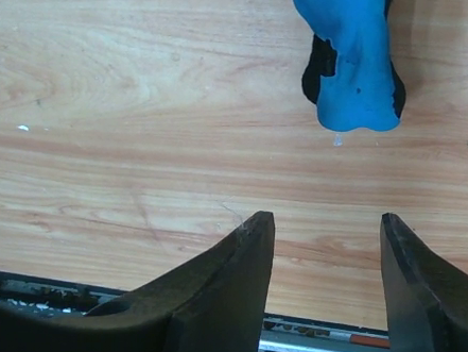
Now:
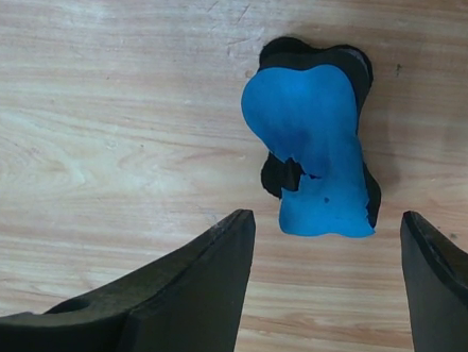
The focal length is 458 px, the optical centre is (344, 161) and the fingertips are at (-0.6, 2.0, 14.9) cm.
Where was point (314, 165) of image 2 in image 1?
[348, 52]
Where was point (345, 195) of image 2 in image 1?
[374, 83]
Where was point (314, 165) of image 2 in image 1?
[349, 52]
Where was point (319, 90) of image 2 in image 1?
out of view
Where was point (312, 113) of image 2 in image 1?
out of view
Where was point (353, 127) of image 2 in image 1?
[382, 11]
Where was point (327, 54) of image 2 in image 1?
out of view
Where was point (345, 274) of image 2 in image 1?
[373, 190]
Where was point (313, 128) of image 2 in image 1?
[349, 14]
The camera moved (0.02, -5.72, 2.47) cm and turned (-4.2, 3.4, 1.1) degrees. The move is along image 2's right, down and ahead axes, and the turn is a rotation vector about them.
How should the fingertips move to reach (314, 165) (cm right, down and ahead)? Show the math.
Same point in image 1: (348, 52)
Lens distortion: small
Corrected for the turn = (348, 52) rotated by (4.2, -3.4, -1.1) degrees = (318, 16)
Disparity in y = 16 − 165 = -149 px
Pixels from centre = 16 − 161 = -145 px
Depth = (focal length × move down − pixels from centre × move ahead) / disparity = (458 × (-5.72) − (-145) × 2.47) / (-149) = (-2619.76 − (-358.15)) / (-149) = -2261.61 / (-149) = 15.2 cm
Right of the camera = (x − centre x) × depth / focal length = (314 − 344) × 15.2 / 458 = -1.0 cm
Down from the camera = (y − centre y) × depth / focal length = (165 − 161) × 15.2 / 458 = 0.1 cm
Offset = (right, down, depth) − fingertips = (-1.0, 0.1, 15.2) − (-0.6, 2.0, 14.9) = (-0.4, -1.9, 0.3) cm
Between the fingers? no
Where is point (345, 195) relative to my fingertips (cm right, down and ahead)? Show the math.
Same point in image 1: (374, 83)
Lens distortion: small
Corrected for the turn = (374, 83) rotated by (4.2, -3.4, -1.1) degrees = (345, 48)
Disparity in y = 48 − 195 = -147 px
Pixels from centre = 48 − 161 = -113 px
Depth = (focal length × move down − pixels from centre × move ahead) / disparity = (458 × (-5.72) − (-113) × 2.47) / (-147) = (-2619.76 − (-279.11)) / (-147) = -2340.65 / (-147) = 15.9 cm
Right of the camera = (x − centre x) × depth / focal length = (345 − 344) × 15.9 / 458 = 0.0 cm
Down from the camera = (y − centre y) × depth / focal length = (195 − 161) × 15.9 / 458 = 1.2 cm
Offset = (right, down, depth) − fingertips = (0.0, 1.2, 15.9) − (-0.6, 2.0, 14.9) = (0.6, -0.8, 1.0) cm
Between the fingers? maybe
